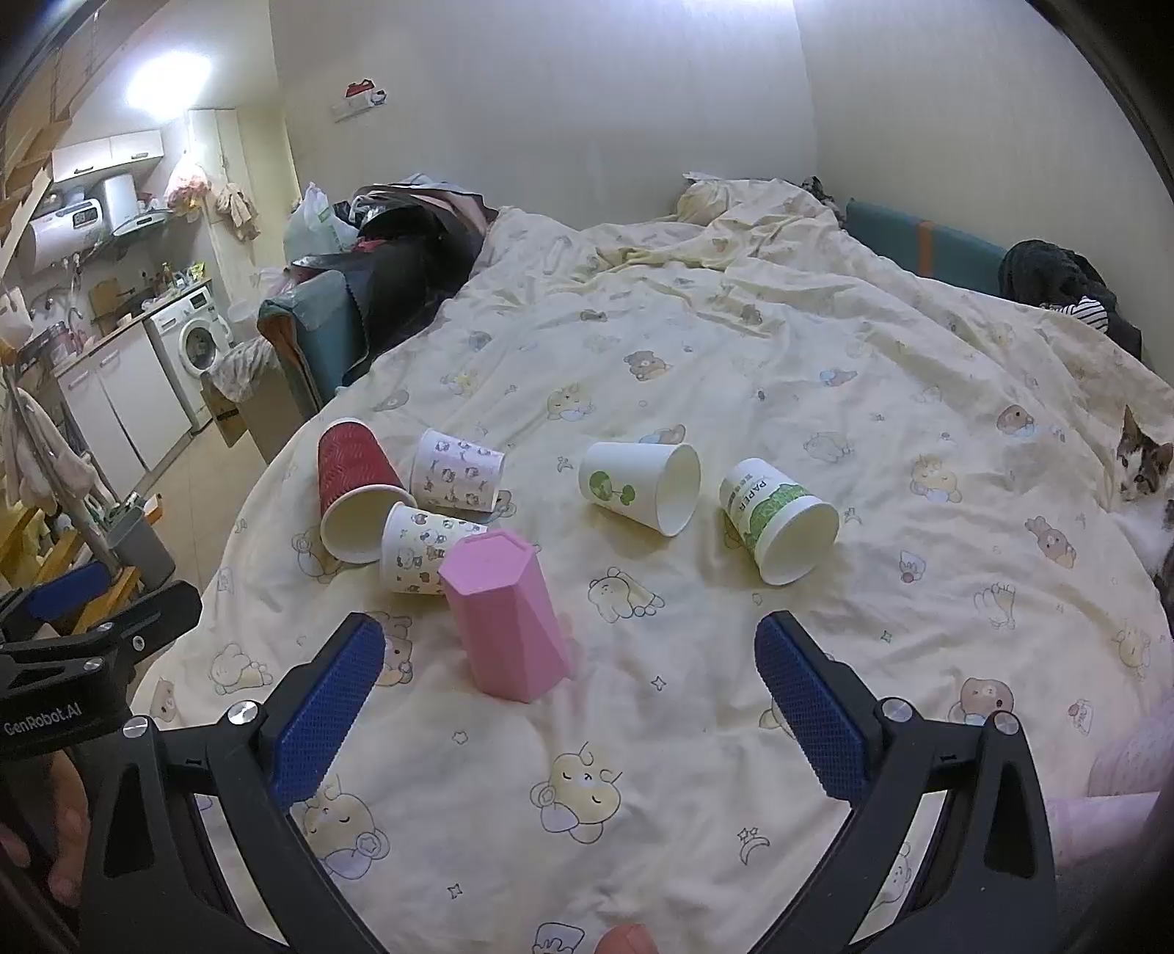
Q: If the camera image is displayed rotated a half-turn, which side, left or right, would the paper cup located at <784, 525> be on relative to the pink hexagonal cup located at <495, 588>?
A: Left.
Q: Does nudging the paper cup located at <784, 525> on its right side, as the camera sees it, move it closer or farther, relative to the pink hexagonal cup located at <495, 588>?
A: Closer.
